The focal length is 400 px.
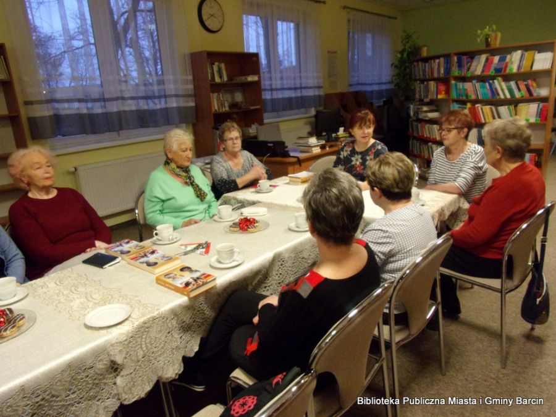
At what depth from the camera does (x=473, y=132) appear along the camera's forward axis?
4.27 meters

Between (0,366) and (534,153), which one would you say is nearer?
(0,366)

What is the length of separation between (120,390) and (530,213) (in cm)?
182

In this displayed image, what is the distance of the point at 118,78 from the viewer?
4102 millimetres

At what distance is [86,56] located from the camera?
3.88 metres

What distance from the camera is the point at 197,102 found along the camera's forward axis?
4828 millimetres

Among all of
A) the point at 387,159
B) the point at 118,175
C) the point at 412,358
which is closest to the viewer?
the point at 387,159

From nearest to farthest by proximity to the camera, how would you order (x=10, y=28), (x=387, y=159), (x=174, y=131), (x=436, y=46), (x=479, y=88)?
(x=387, y=159), (x=174, y=131), (x=10, y=28), (x=479, y=88), (x=436, y=46)

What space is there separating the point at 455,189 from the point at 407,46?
567cm

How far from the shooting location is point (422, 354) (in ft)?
6.68

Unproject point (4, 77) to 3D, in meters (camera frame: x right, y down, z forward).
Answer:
(-2.24, -1.07, 3.29)

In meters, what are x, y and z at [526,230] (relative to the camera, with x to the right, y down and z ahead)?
(1.03, 0.09, 1.67)

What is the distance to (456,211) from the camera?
2.48 m

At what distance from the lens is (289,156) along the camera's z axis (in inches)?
162

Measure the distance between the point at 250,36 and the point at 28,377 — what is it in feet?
17.7

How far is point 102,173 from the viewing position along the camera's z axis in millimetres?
4148

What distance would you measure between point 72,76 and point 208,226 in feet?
8.96

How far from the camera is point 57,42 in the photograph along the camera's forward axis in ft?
12.2

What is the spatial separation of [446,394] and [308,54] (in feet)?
18.2

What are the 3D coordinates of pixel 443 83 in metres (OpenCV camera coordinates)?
(2.33, -1.76, 5.66)

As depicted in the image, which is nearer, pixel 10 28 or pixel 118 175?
pixel 10 28

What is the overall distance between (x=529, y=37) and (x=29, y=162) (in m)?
8.45

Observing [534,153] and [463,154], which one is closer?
[463,154]
